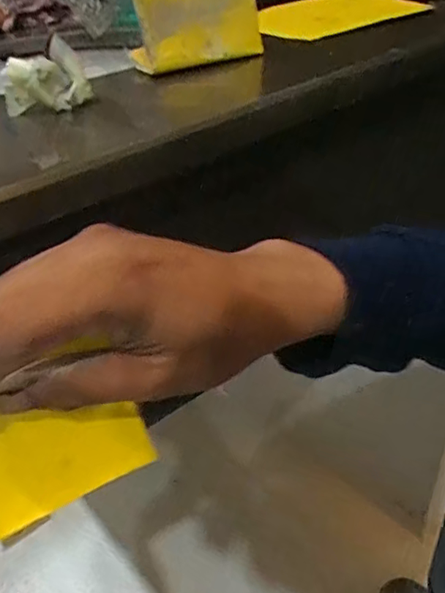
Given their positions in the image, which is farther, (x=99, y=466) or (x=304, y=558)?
(x=304, y=558)

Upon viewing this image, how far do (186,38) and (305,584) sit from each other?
2.771 ft

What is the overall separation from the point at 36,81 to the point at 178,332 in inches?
7.92

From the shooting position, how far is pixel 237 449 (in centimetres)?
107.7

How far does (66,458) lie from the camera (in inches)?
8.76

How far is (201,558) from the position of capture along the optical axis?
0.86 metres

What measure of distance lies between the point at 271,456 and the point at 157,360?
953 mm

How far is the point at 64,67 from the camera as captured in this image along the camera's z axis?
315 mm

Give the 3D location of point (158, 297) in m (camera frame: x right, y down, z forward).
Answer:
(-0.024, 0.001, 0.187)

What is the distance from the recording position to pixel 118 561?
2.915 ft

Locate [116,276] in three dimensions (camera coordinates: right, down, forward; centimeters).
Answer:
(-3.7, -0.7, 18.1)

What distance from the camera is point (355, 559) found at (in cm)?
86.8

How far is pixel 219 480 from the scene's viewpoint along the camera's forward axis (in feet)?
3.52

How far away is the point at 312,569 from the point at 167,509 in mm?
321

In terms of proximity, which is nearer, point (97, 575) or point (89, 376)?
point (89, 376)

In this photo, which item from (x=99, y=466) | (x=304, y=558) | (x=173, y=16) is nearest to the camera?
(x=99, y=466)

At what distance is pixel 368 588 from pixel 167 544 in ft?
1.12

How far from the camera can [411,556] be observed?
856 mm

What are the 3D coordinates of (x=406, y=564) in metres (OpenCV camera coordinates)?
(0.304, 0.445, 0.851)

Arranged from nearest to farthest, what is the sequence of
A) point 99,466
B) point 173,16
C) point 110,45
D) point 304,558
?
point 99,466, point 173,16, point 110,45, point 304,558

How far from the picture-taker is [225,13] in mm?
371

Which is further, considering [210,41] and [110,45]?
[110,45]

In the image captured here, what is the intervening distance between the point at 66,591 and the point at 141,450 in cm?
81.3
